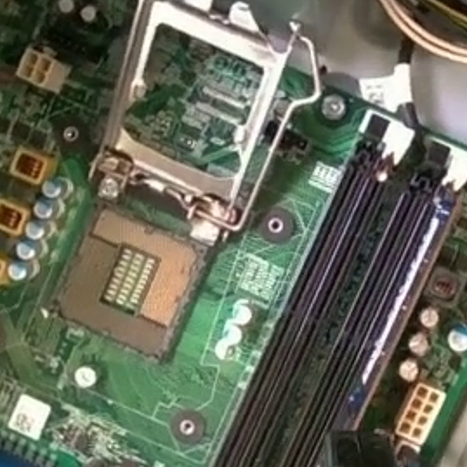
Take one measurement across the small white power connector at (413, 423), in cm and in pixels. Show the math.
Actual size: about 2.1 cm
Edges: (404, 445), (431, 386)
Size in pixels = sqrt((431 - 404)^2 + (445 - 386)^2) = 65 px
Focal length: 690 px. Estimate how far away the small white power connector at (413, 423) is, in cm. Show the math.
Distance = focal length * actual size / size in pixels = 690 * 2.1 / 65 = 22.3 cm
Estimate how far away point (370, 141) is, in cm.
20.9
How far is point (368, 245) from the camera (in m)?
0.225
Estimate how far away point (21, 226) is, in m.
0.222
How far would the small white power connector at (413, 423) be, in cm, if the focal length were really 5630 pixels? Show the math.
Distance = focal length * actual size / size in pixels = 5630 * 2.1 / 65 = 181.9 cm
